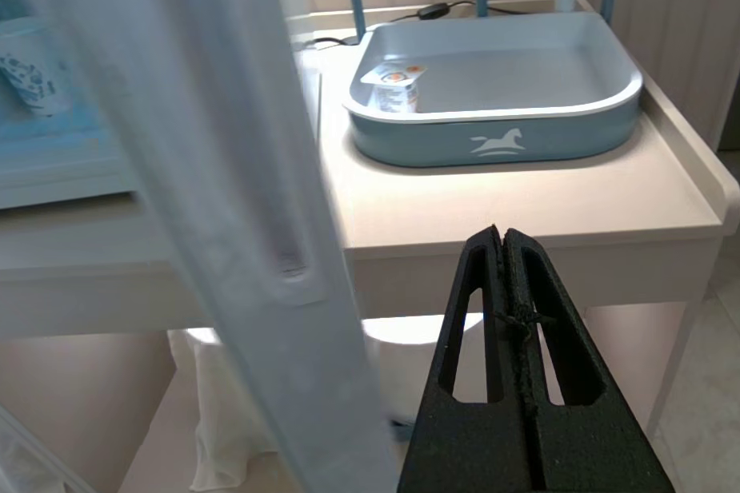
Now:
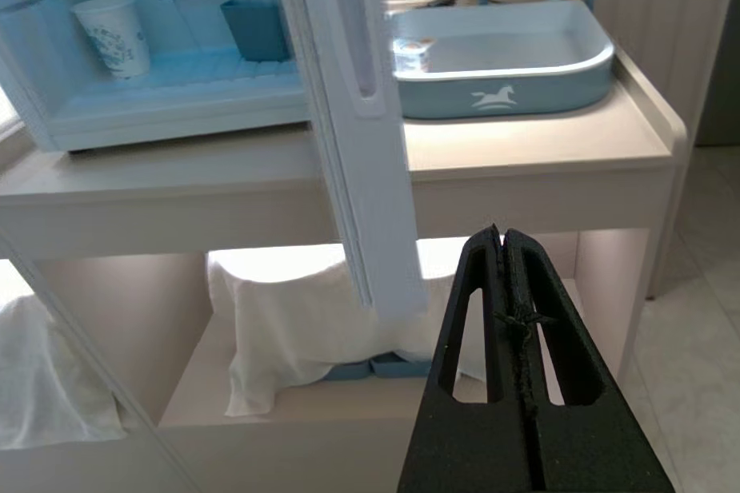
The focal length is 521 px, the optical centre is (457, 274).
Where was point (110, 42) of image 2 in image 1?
[22, 74]
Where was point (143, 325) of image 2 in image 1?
[92, 391]
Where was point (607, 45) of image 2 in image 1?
[634, 76]
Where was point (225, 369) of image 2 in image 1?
[192, 431]
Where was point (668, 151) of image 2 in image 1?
[718, 219]
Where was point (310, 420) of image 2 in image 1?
out of view
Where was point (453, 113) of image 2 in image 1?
[447, 160]
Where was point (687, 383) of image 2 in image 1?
[703, 421]
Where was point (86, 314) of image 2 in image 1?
[15, 392]
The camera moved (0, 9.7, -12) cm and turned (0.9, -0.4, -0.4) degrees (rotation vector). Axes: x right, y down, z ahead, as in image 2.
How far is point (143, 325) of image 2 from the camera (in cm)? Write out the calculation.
Same point in image 1: (92, 391)
Lens distortion: small
With the camera's turn undone = (92, 391) rotated by (-0.9, 0.4, 0.4) degrees = (95, 396)
Shift in y = 396 - 325 = 71 px
Pixels from centre = 396 - 274 = 122 px
Depth = (focal length * move down - pixels from centre * move ahead) / shift = (521 * 9.7 - 122 * (-12)) / 71 = (5053.7 - (-1464)) / 71 = 6517.7 / 71 = 91.8 cm
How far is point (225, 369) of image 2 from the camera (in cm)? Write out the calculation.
Same point in image 1: (192, 431)
Lens distortion: small
With the camera's turn undone = (192, 431) rotated by (-0.9, 0.4, 0.4) degrees = (194, 438)
Shift in y = 438 - 369 = 69 px
Pixels from centre = 438 - 274 = 164 px
Depth = (focal length * move down - pixels from centre * move ahead) / shift = (521 * 9.7 - 164 * (-12)) / 69 = (5053.7 - (-1968)) / 69 = 7021.7 / 69 = 101.8 cm
